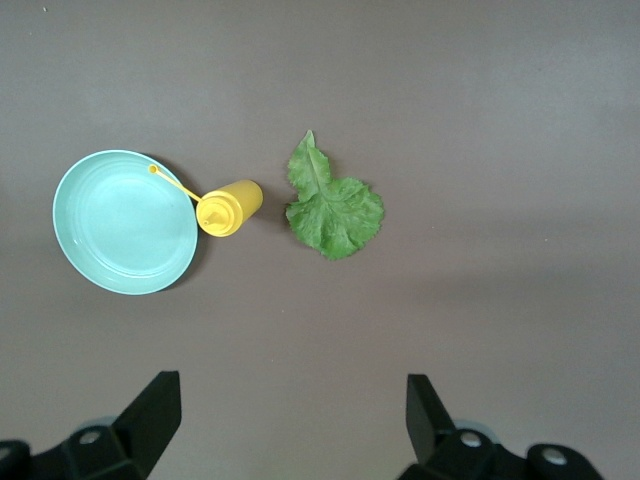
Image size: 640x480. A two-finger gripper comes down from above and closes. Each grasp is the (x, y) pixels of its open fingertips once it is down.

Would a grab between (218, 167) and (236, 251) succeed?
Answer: Yes

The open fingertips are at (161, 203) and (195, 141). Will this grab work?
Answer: No

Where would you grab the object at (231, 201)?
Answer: [[199, 236], [239, 176]]

